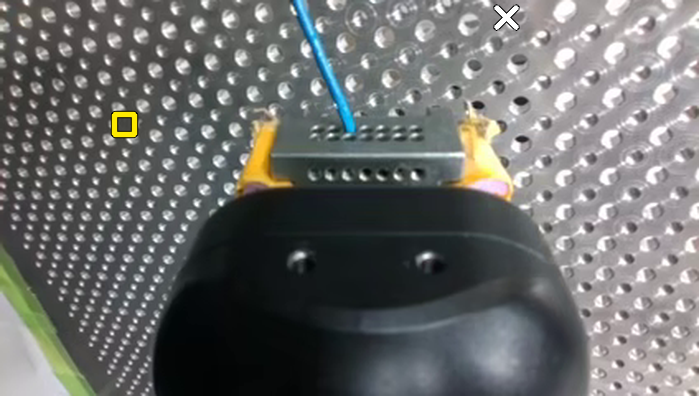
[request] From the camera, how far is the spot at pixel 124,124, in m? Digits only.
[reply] 0.322
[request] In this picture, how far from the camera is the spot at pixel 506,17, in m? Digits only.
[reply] 0.218
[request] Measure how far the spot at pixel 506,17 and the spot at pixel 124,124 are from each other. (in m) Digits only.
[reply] 0.241
